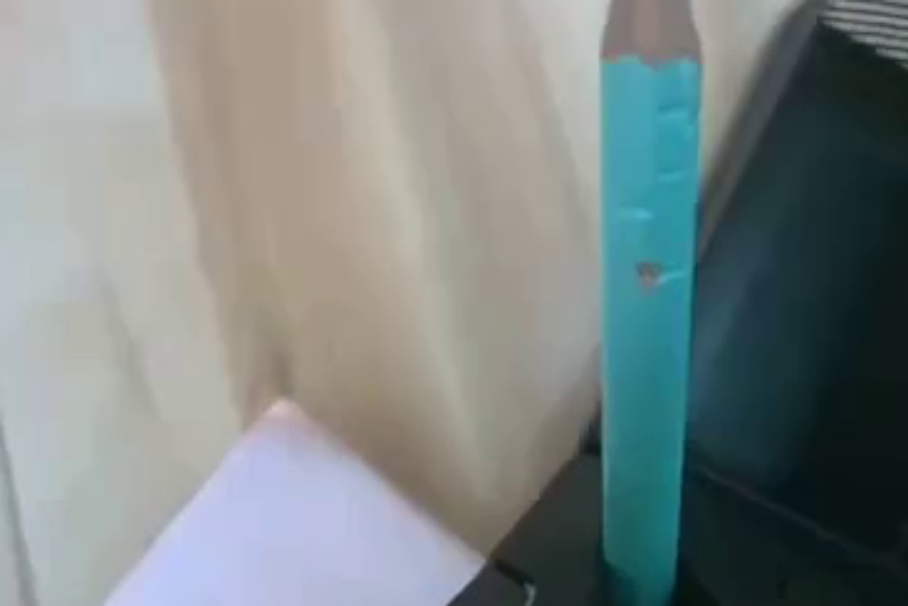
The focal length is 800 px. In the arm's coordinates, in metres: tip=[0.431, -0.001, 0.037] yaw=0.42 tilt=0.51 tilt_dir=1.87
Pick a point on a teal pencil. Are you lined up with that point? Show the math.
Teal pencil: pixel (669, 154)
Where the gripper would land: (578, 489)
Error right in the picture ≈ -0.005 m, after correcting for the viewing angle (in raw pixels, the point is right of the landing spot)
Error up in the picture ≈ 0.025 m
Picture right, in the arm's axes = (cos(yaw), sin(yaw)) = (cos(0.42), sin(0.42)) = (0.913, 0.408)
Picture up, in the arm's axes = (-sin(yaw), cos(yaw)) = (-0.408, 0.913)
Move = error right × picture right + error up × picture up = -0.005 × (0.913, 0.408) + 0.025 × (-0.408, 0.913) = (-0.015, 0.021) m
Target = tip + move = (0.431, -0.001) + (-0.015, 0.021) = (0.416, 0.020) m
Distance to move = √((-0.015)² + 0.021²) = 0.026 m
Lined up (within 0.02 m)? 0.026 ≥ 0.02, so no
